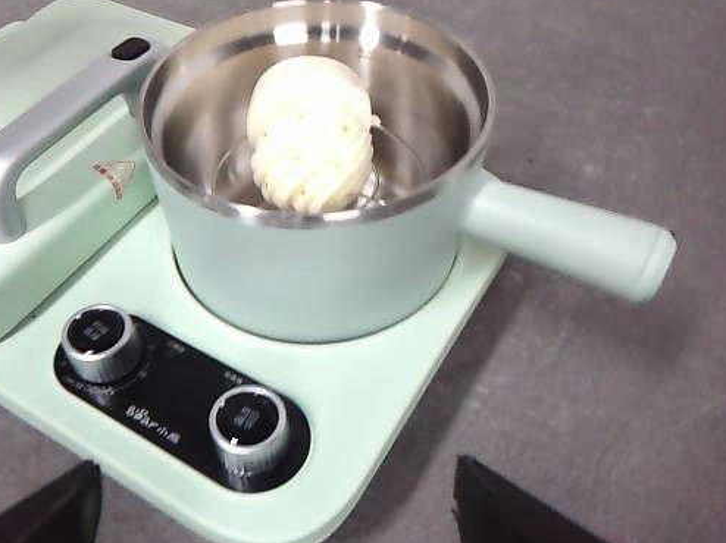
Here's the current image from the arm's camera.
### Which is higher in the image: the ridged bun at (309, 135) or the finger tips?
The ridged bun at (309, 135)

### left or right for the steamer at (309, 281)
Right

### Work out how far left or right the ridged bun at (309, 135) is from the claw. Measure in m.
Right: 0.014 m

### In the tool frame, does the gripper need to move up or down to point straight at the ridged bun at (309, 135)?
Up

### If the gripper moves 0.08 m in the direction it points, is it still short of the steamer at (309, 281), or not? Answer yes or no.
Yes

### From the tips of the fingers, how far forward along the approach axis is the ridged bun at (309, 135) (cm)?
About 20.6 cm

